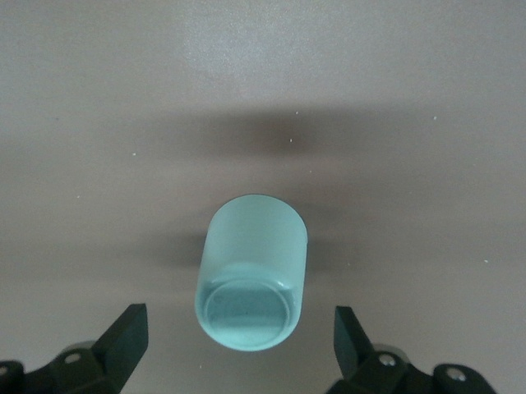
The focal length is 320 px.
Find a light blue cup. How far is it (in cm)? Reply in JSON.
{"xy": [249, 293], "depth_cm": 15.8}
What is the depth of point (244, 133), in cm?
21.4
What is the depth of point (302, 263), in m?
0.20
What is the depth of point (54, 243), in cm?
25.2
